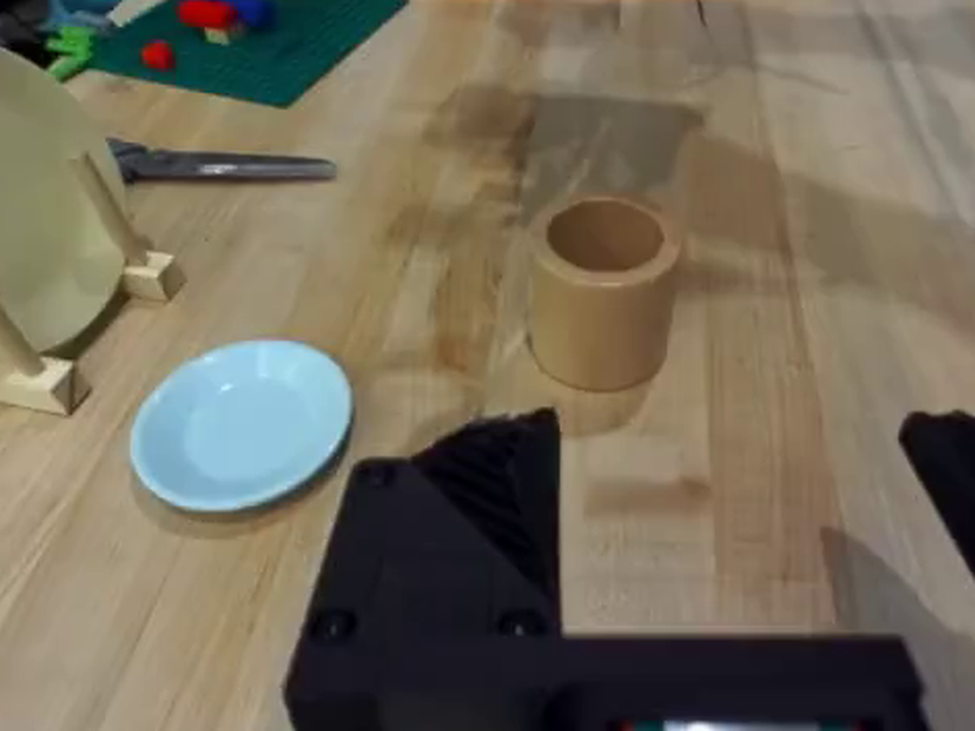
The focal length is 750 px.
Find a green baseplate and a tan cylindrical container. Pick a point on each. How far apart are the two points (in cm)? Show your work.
Green baseplate: pixel (263, 69), depth ≈ 47.0 cm
Tan cylindrical container: pixel (606, 248), depth ≈ 30.6 cm
Difference in the image plane ≈ 24.8 cm
Depth difference = 47.0 − 30.6 = 16.4 cm
Distance = √(difference in the image plane² + depth difference²) = √(24.8² + 16.4²) = 29.7 cm
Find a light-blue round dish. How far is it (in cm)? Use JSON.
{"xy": [240, 428], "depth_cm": 28.4}
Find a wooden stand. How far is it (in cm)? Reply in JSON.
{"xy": [34, 383], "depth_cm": 28.2}
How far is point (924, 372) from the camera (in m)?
0.312
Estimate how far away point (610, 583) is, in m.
0.248
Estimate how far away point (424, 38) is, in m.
0.508
